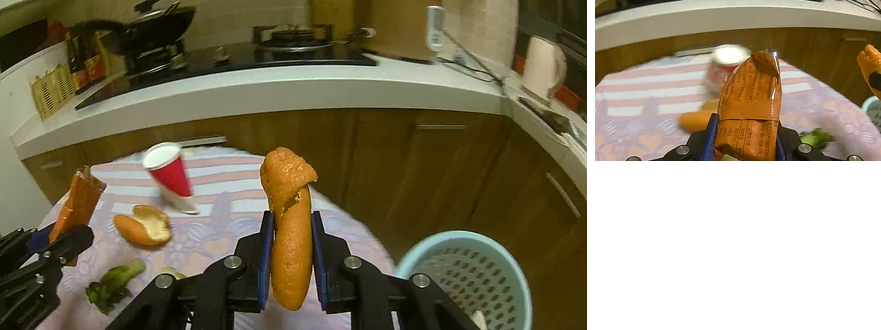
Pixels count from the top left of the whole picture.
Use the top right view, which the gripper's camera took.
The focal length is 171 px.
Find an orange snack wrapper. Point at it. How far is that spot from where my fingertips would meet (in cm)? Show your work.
Where the fingertips would meet: pixel (744, 119), depth ≈ 13.1 cm
Orange snack wrapper: pixel (751, 108), depth ≈ 10.1 cm
Ahead = object depth − fingertip depth = 10.1 − 13.1 = -3.0 cm
Right of the fingertips ≈ 0.5 cm
Down from the fingertips ≈ -1.5 cm
Straight-line distance = √(ahead² + right² + down²) = √((-3.0)² + 0.5² + (-1.5)²) = 3.4 cm
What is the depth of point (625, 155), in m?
0.169
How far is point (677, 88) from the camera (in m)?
0.275
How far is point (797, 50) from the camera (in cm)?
46.2
